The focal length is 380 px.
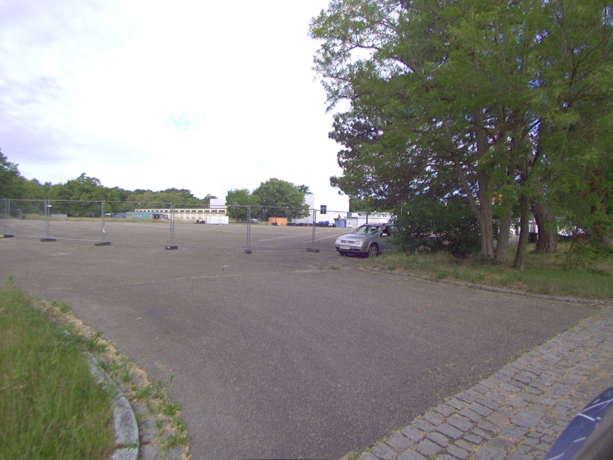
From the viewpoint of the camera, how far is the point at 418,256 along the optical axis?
11.9 m

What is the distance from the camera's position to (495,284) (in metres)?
9.75

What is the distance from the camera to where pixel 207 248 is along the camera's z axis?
660 inches

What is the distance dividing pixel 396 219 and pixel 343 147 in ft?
25.7

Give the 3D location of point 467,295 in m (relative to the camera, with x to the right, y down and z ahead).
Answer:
(3.51, 1.37, 8.57)

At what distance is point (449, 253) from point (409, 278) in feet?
11.4

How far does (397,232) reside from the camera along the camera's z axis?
15.3 metres

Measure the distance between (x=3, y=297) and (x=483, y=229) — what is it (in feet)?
40.8

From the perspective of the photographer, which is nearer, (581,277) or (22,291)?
(22,291)

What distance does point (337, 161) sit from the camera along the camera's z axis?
77.0ft

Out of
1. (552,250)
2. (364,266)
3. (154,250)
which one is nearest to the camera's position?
(364,266)

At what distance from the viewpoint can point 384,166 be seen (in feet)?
46.9

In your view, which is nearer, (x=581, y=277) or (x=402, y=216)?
(x=581, y=277)

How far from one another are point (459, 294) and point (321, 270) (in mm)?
4375

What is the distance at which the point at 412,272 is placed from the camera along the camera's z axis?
11333mm

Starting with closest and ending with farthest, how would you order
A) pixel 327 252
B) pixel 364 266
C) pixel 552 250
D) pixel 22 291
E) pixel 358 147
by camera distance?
pixel 22 291 → pixel 358 147 → pixel 364 266 → pixel 327 252 → pixel 552 250

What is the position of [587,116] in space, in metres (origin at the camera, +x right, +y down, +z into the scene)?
(6.31, -2.46, 8.91)

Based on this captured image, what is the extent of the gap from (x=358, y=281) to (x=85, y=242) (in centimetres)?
1461

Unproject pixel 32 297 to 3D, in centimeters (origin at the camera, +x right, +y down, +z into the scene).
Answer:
(-478, 113, 639)

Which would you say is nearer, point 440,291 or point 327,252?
point 440,291

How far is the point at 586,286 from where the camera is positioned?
9.44 meters

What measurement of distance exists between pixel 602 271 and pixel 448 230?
4.52 m

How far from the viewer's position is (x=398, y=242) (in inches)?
563
